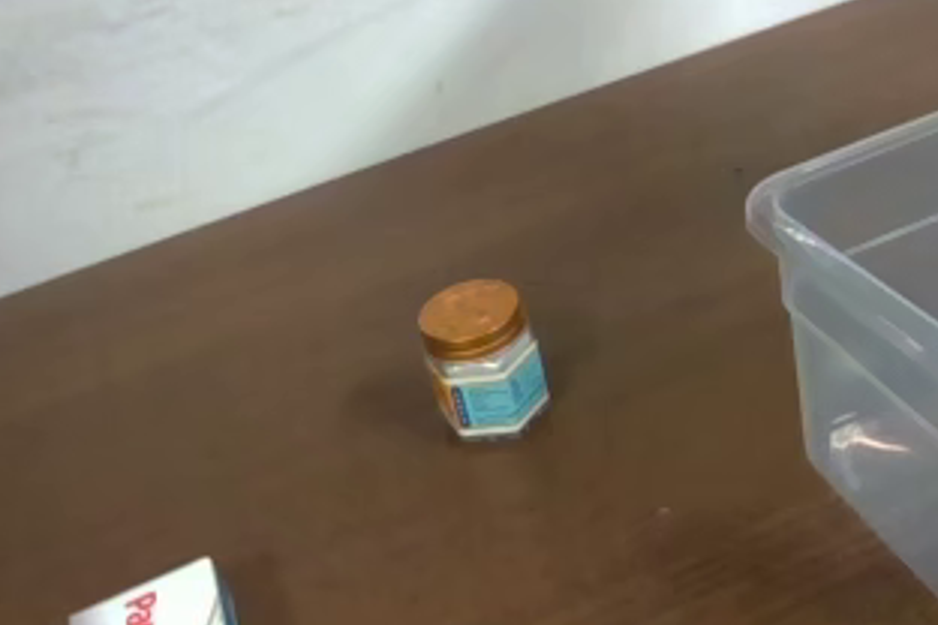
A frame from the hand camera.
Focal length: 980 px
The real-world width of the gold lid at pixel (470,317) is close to 0.038 metres.
